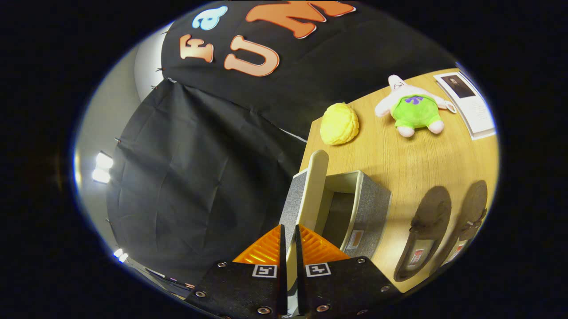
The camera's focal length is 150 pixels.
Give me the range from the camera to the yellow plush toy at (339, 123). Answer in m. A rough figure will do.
Its depth is about 0.45 m.
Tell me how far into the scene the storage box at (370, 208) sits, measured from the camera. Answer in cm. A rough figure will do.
About 22 cm.
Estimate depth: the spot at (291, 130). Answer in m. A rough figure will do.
It's roughly 1.12 m from the lens.
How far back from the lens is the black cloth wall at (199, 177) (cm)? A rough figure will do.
I'd estimate 81 cm.
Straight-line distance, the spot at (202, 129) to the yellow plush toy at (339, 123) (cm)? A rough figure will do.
About 87 cm apart.
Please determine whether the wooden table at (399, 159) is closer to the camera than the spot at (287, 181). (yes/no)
Yes
